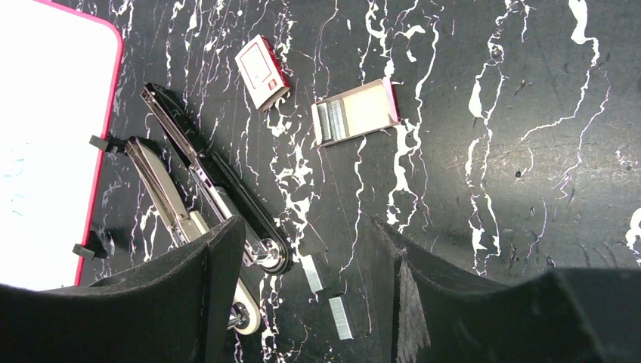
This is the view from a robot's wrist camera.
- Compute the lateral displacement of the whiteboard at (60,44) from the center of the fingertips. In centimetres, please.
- left by 30.1 centimetres
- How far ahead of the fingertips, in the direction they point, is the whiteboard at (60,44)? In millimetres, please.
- approximately 301 millimetres
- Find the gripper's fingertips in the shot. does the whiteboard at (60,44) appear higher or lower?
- higher
